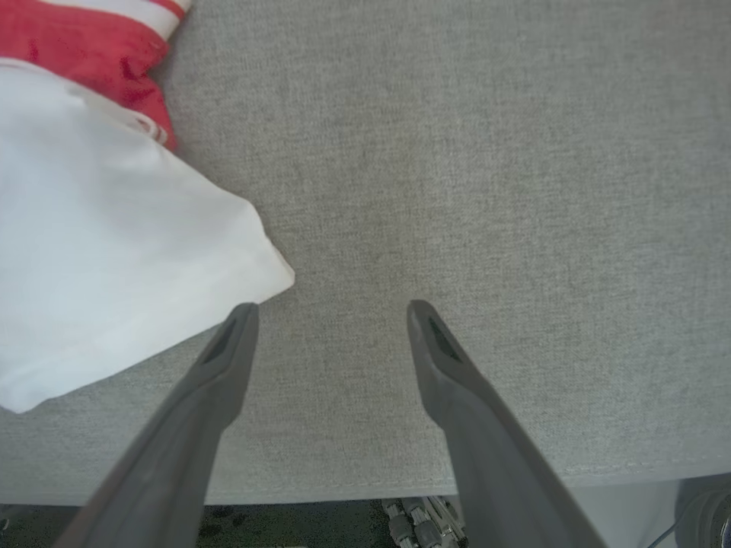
The distance from the camera to the spot at pixel x=364, y=404 is 5.7 inches.
Seen from the camera, the spot at pixel x=624, y=329 lies at a depth of 5.6 inches.
The spot at pixel x=422, y=322 and the spot at pixel x=121, y=393 sit about 4.9 inches from each other.
Of the two, the spot at pixel x=529, y=168 and the spot at pixel x=422, y=322, the one nearest the camera is the spot at pixel x=422, y=322.
As for the spot at pixel x=118, y=207 and the spot at pixel x=700, y=314, the farther away is the spot at pixel x=700, y=314.
